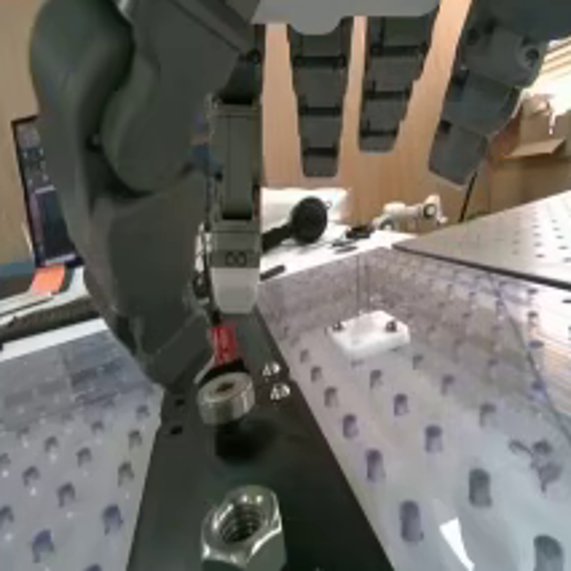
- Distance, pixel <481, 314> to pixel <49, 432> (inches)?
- 10.2 inches.
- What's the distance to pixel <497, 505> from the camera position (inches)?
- 4.1 inches.
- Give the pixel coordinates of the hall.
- No hall in view.
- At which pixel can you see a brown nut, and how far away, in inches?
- Brown nut not found.
